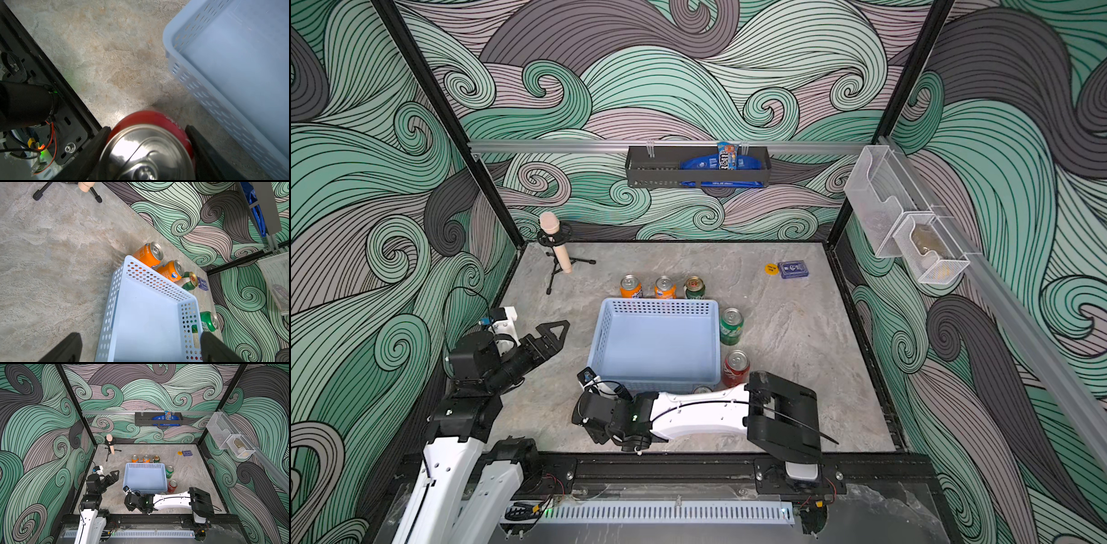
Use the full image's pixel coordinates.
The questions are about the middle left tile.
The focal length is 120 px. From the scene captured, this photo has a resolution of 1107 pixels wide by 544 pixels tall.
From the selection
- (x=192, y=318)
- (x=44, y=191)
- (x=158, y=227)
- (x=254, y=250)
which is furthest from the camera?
(x=254, y=250)

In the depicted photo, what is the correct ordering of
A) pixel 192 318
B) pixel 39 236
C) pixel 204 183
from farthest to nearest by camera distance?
pixel 204 183
pixel 192 318
pixel 39 236

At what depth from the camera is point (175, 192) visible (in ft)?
1.73

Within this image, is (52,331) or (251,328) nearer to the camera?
(52,331)

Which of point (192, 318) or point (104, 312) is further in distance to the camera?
point (192, 318)

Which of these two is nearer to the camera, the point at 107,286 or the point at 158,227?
the point at 107,286

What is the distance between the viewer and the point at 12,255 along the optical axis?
21.3 cm

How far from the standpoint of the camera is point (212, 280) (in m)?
0.94

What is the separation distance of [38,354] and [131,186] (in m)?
0.57

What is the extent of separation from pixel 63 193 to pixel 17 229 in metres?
0.16

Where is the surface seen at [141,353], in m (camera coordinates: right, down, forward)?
(-0.008, 0.197, 0.329)

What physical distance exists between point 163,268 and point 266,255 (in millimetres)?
770

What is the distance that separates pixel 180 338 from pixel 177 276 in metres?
0.22

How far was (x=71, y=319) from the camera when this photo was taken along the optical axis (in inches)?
9.68

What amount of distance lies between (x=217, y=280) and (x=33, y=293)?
1.01 m

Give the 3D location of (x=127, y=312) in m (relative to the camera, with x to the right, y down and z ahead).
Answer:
(-0.046, 0.101, 0.340)

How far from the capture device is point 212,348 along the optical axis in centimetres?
8.3

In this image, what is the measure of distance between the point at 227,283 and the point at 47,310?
0.98 m

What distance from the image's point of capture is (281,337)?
2.063 ft

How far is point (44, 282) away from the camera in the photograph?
234 millimetres

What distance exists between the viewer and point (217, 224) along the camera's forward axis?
648 millimetres

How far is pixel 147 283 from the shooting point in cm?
40.1

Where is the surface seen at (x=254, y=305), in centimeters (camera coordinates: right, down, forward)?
(62.9, 17.9, 73.6)
